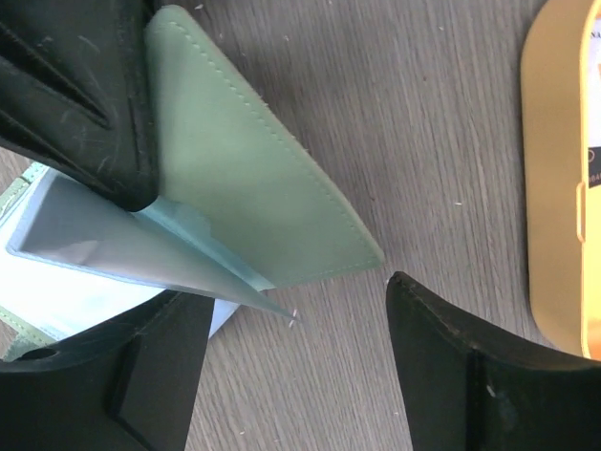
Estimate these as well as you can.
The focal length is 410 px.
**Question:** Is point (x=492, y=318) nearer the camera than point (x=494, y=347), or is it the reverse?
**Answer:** Point (x=494, y=347).

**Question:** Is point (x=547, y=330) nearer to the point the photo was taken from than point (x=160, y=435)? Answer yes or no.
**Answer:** No.

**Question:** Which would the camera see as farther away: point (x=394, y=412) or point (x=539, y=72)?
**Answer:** Point (x=394, y=412).

